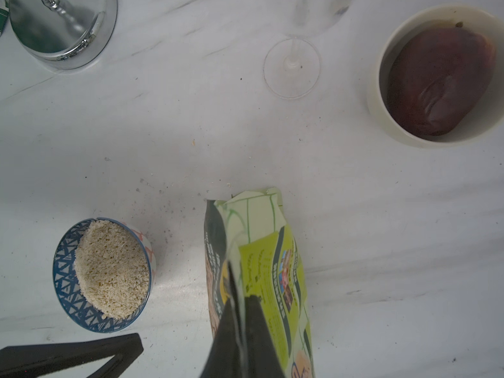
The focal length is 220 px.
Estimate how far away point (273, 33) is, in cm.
26.7
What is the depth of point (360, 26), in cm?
25.4
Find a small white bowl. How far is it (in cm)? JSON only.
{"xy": [492, 108], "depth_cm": 18.8}
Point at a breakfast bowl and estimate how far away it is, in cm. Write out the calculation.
Location: (86, 315)
Edge pixels: (84, 327), (119, 221)
Apparent size = √((119 - 84)² + (327 - 221)²) = 112 px
Real size ≈ 11.8 cm
Distance = focal length × real size / apparent size = 220 × 11.8 / 112 = 23.2 cm
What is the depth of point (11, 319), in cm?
31.3
